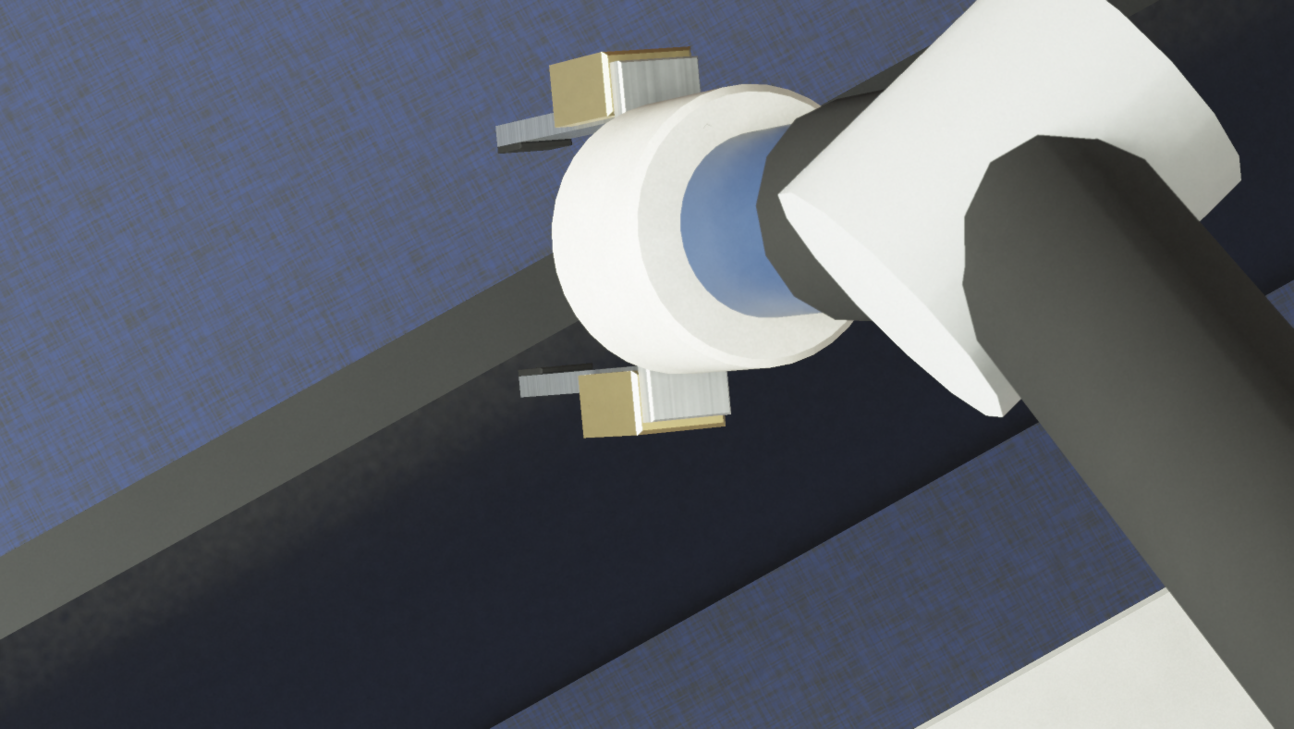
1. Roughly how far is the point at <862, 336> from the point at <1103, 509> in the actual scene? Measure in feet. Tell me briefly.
Estimated: 2.2 feet.
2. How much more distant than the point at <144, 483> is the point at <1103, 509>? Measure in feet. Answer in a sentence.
The point at <1103, 509> is farther by 3.3 feet.
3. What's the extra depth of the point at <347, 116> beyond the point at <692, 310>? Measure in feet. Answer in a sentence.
I'd say 4.1 feet.
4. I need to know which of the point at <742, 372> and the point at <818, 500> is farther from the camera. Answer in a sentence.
The farther one is the point at <818, 500>.
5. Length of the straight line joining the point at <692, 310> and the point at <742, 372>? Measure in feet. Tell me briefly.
Best guess: 1.6 feet.
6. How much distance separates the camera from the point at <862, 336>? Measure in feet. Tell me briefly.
About 5.2 feet from the camera.
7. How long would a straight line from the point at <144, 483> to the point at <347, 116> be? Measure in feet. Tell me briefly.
Just about 3.4 feet.
